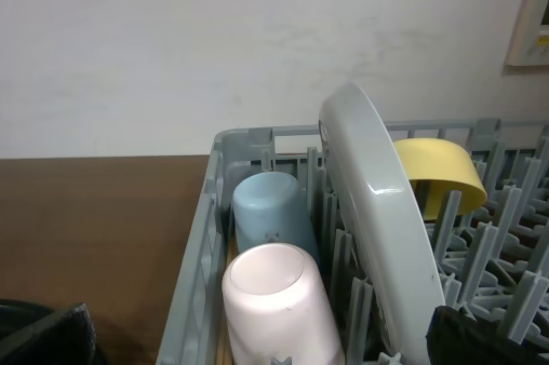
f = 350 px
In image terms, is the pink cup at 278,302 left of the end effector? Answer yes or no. No.
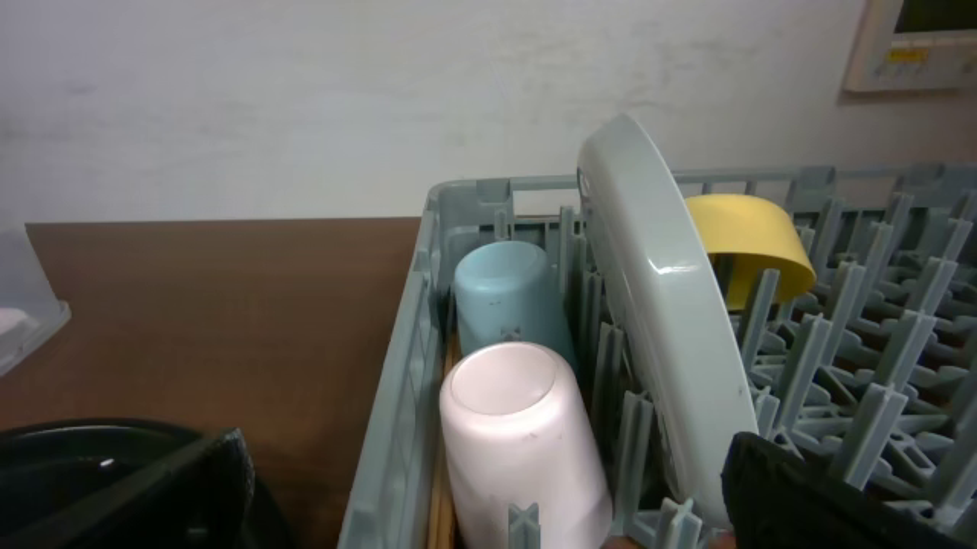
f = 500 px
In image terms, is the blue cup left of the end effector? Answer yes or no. No.
